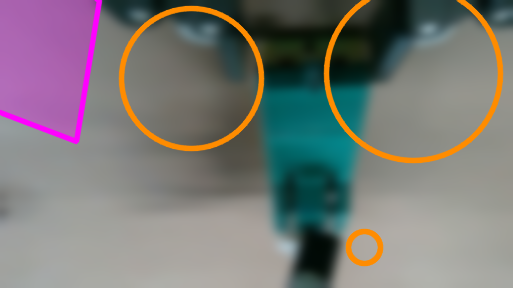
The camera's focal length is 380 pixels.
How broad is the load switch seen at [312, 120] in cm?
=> 4.3
